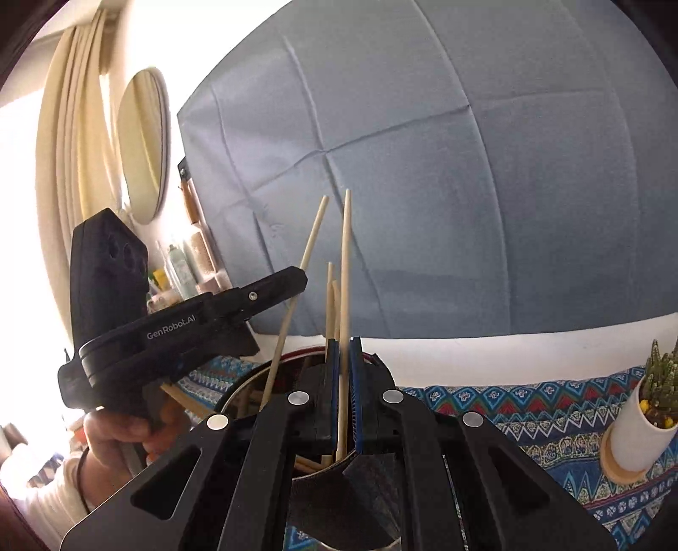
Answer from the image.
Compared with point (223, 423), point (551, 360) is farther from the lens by 8 in.
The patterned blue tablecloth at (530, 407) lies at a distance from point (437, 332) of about 7 in.
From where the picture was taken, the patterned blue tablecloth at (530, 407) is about 8 in away.
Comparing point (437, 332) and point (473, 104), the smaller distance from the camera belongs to point (473, 104).
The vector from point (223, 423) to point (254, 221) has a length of 18 in.
